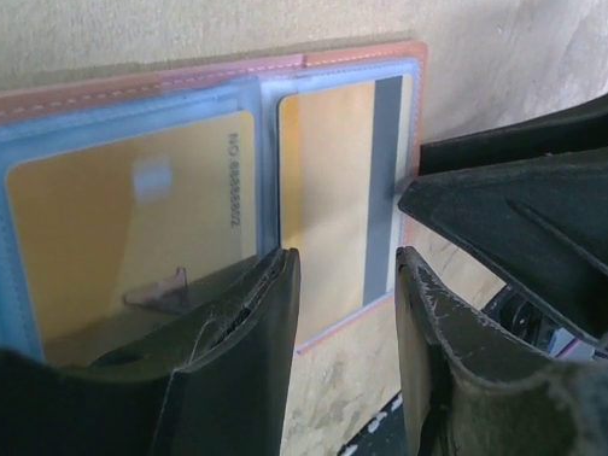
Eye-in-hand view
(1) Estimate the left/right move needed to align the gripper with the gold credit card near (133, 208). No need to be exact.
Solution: Left: 4 cm
